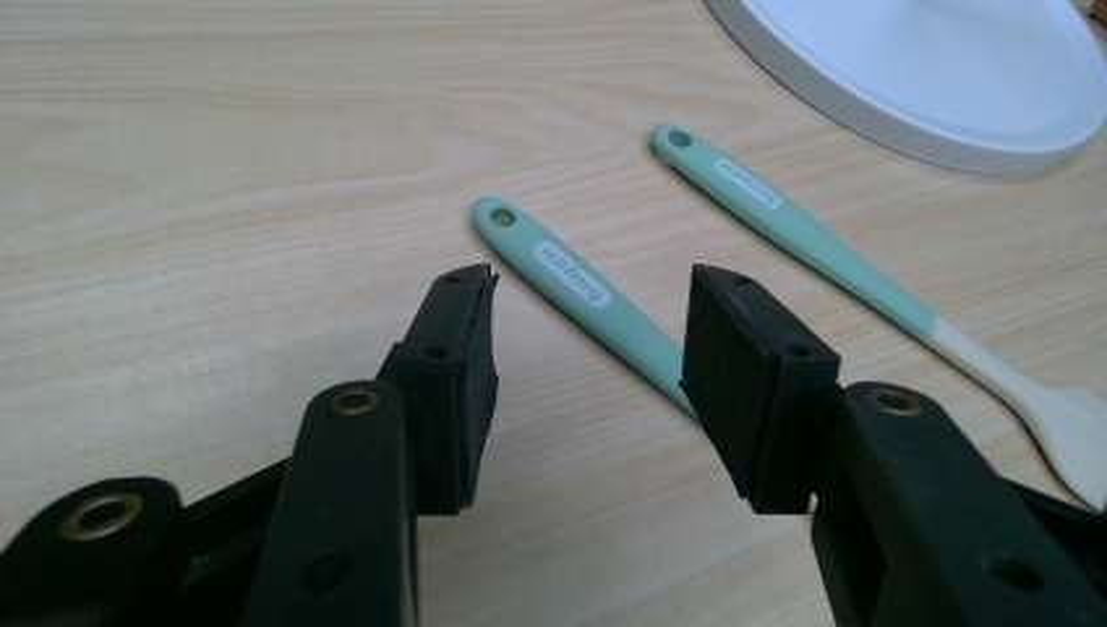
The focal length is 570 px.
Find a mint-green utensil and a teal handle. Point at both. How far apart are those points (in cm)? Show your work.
Mint-green utensil: pixel (1063, 414), depth ~ 17.6 cm
Teal handle: pixel (732, 184), depth ~ 17.9 cm
Difference across the image ~ 12.6 cm
Depth difference = 17.9 - 17.6 = 0.3 cm
Straight-line distance = sqrt(difference across the image**2 + depth difference**2) = sqrt(12.6**2 + 0.3**2) = 12.6 cm
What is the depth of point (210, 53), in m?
0.17
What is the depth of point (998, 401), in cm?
17.5
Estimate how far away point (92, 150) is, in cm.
14.4
